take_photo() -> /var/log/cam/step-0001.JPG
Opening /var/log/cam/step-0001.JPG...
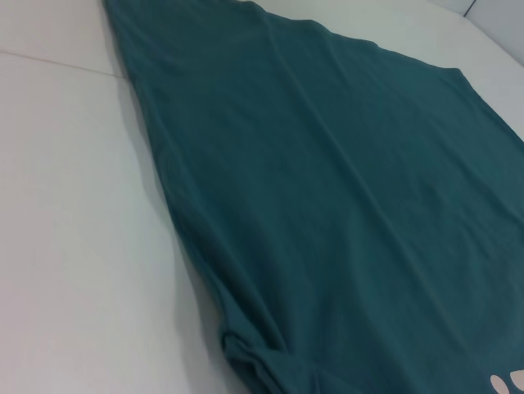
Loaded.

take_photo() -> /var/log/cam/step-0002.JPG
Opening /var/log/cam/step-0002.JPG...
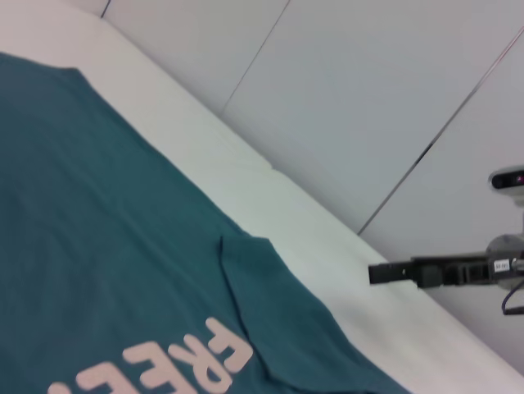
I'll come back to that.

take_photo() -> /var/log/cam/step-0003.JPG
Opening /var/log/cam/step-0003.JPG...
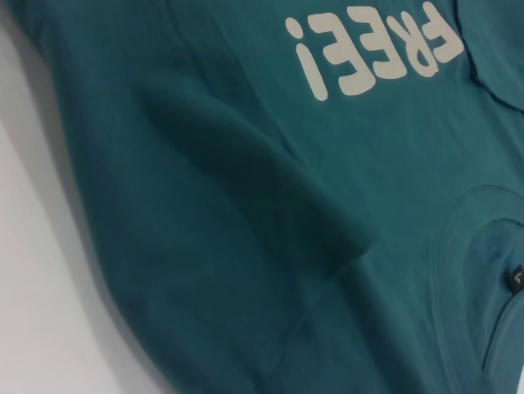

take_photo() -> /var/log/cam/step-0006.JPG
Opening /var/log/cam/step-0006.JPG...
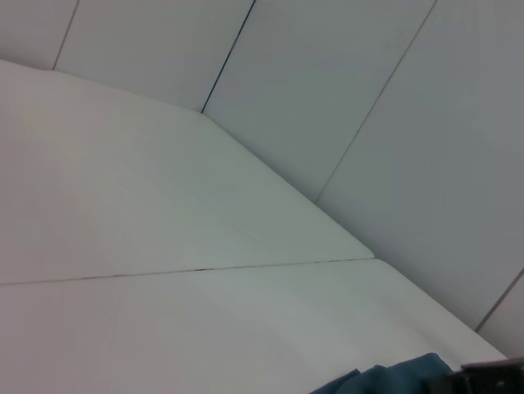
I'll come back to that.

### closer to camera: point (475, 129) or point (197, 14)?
I'd say point (475, 129).

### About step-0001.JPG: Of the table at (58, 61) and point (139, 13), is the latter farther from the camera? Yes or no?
yes

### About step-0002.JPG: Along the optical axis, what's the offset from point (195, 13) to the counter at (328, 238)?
My estimate is -28.7 cm.

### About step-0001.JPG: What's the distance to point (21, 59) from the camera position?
Somewhere near 32.6 cm.

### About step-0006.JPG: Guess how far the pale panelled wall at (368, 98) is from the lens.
100.0 cm from the camera.

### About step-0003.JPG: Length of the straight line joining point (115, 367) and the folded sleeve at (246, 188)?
I'd say 8.3 cm.

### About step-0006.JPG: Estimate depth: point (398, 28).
Estimated at 96.8 cm.

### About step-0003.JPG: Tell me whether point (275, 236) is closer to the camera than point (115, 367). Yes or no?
no

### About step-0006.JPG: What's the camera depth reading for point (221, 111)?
It's roughly 122.9 cm from the lens.

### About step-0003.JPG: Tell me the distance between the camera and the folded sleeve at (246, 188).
Its depth is about 20.7 cm.

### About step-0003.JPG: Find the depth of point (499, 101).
Depth: 39.0 cm.

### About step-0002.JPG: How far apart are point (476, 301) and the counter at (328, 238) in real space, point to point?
Around 28.5 cm.

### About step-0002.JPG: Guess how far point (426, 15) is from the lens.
Approximately 85.8 cm.

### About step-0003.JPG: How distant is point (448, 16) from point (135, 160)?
~31.3 cm

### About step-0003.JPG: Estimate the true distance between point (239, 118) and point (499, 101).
About 26.4 cm apart.

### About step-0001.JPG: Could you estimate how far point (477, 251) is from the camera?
38.7 cm from the camera.

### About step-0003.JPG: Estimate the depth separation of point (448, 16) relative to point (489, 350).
It's 11.0 cm deeper.

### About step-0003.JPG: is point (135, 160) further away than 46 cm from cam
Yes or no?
no

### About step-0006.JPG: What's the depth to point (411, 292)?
About 84.4 cm from the camera.

